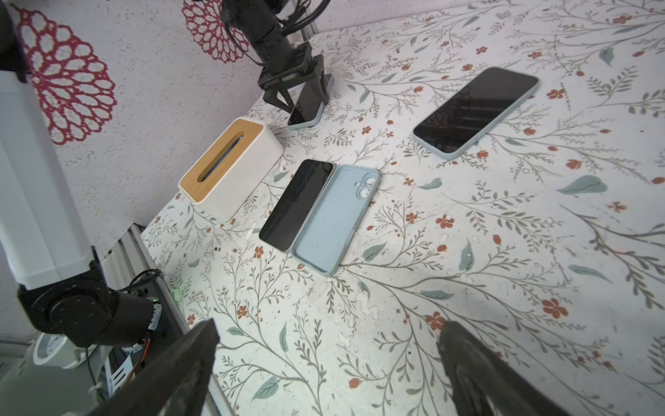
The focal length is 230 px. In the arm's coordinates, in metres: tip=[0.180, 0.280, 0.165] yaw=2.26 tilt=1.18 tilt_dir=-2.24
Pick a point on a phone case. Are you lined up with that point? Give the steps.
Phone case: pixel (326, 233)
Spot straight below the gripper: (409, 371)
Offset right in the picture ~ -0.079 m
Offset up in the picture ~ 0.147 m
Picture right, in the arm's axes = (cos(yaw), sin(yaw)) = (cos(2.26), sin(2.26)) = (-0.636, 0.772)
Picture up, in the arm's axes = (-sin(yaw), cos(yaw)) = (-0.772, -0.636)
Move = offset right * picture right + offset up * picture up = -0.079 * (-0.636, 0.772) + 0.147 * (-0.772, -0.636) = (-0.063, -0.154) m
Goal = tip + move = (0.180, 0.280) + (-0.063, -0.154) = (0.117, 0.126) m
Length of the move = sqrt((-0.063)**2 + (-0.154)**2) = 0.166 m
Lined up (within 0.02 m)? 0.166 >= 0.02, so no
